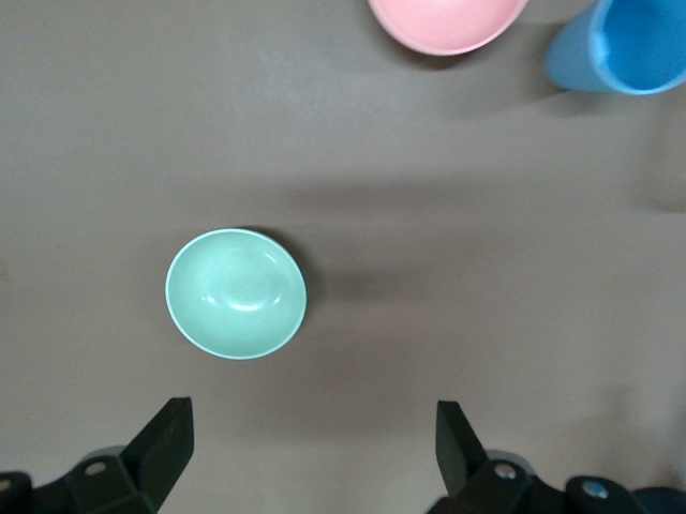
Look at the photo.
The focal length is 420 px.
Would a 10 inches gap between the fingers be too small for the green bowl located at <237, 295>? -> No
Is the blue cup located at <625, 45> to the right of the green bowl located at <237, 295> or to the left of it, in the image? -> right
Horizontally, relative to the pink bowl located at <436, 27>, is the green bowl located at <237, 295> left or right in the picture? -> left
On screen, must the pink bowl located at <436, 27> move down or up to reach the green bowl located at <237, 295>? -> down
